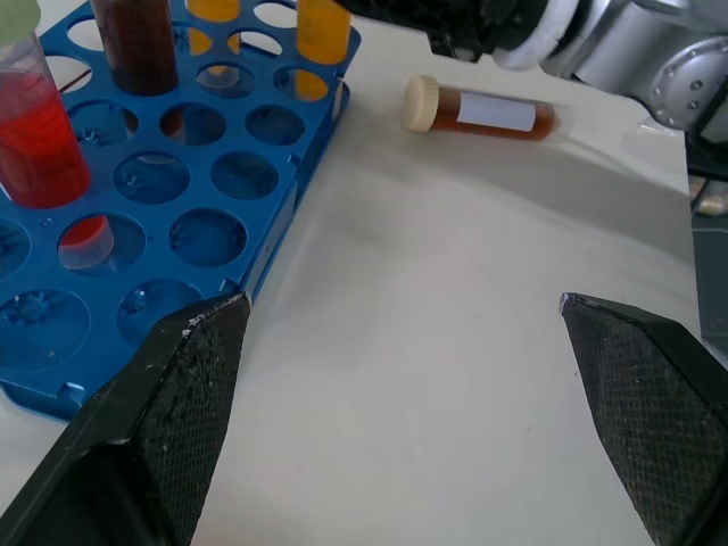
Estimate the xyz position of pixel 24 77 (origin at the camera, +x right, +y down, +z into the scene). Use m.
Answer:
(-0.098, -0.057, 0.128)

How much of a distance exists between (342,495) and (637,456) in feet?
0.405

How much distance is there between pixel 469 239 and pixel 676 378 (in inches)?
7.73

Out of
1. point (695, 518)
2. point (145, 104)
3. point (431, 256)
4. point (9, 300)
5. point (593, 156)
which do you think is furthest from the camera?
point (593, 156)

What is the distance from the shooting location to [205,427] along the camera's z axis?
0.246ft

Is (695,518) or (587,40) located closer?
(695,518)

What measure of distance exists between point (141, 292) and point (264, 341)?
58 mm

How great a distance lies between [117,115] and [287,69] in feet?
0.282

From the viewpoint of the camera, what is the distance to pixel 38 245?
151 millimetres

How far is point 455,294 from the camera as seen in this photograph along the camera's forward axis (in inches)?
9.21

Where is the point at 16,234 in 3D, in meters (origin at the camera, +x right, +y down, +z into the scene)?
(-0.139, -0.016, 0.177)

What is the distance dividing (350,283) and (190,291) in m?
0.084

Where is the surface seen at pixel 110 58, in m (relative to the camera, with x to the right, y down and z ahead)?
(-0.105, -0.090, 0.183)

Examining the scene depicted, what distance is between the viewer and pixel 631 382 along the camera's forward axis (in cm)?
7.5

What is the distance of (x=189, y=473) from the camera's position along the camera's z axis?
2.71 inches

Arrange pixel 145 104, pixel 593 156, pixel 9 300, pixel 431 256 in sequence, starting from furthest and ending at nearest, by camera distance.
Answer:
pixel 593 156, pixel 431 256, pixel 145 104, pixel 9 300

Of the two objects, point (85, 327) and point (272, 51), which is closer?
point (85, 327)

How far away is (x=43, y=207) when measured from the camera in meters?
0.158

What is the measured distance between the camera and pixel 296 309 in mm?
209

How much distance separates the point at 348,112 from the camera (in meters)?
0.291

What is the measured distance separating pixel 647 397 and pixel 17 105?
173mm

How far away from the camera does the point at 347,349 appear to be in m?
0.204

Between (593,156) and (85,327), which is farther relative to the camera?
(593,156)
